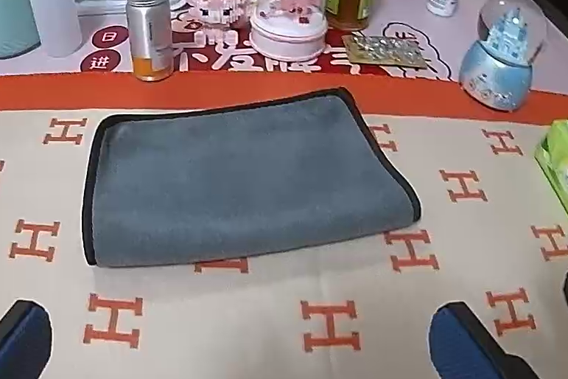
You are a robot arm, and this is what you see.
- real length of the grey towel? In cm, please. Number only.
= 29.9
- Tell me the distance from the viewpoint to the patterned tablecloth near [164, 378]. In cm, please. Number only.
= 31.6
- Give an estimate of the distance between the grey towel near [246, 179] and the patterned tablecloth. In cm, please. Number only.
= 20.1
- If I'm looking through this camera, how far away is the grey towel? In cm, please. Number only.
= 43.4
